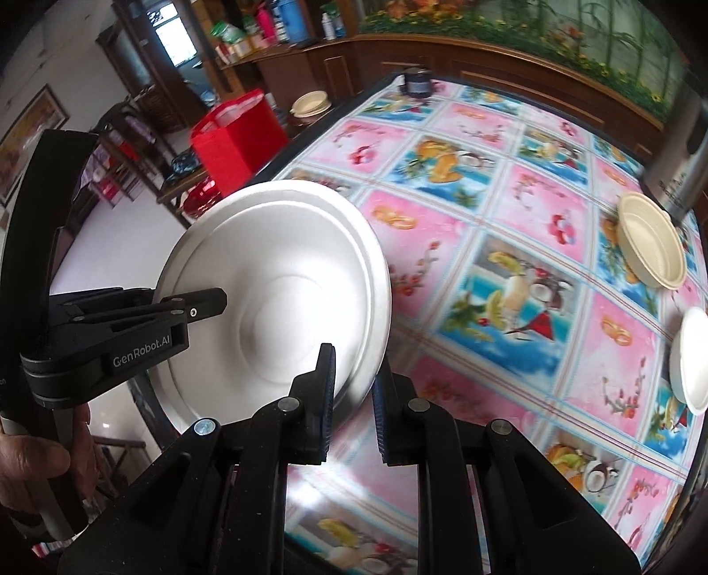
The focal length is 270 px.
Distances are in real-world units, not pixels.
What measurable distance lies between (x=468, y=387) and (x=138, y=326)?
9.13 inches

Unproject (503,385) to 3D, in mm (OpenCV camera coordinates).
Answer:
(133, 83, 199)

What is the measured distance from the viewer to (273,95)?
1364 mm

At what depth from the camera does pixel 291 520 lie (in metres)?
0.174

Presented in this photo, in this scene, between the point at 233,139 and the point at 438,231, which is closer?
the point at 438,231

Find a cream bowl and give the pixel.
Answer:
(650, 241)

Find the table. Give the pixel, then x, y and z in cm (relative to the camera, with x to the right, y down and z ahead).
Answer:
(509,231), at (17.7, -6.5, 26.4)

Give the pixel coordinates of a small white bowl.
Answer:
(692, 358)

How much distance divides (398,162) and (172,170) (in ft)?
4.093

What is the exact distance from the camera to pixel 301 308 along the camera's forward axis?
175 mm

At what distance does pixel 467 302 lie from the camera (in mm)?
241

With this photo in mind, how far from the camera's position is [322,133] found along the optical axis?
424 mm

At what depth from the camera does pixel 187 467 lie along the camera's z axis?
5.4cm

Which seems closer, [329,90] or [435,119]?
[435,119]

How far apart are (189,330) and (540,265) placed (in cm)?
32.3

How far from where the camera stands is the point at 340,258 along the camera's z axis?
155 mm

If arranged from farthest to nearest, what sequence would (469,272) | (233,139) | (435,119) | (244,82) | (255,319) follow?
(244,82)
(233,139)
(435,119)
(469,272)
(255,319)

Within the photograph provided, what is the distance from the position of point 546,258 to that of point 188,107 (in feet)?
13.472

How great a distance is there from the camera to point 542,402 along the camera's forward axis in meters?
0.182

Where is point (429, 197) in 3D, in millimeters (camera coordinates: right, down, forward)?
(94, -110, 306)
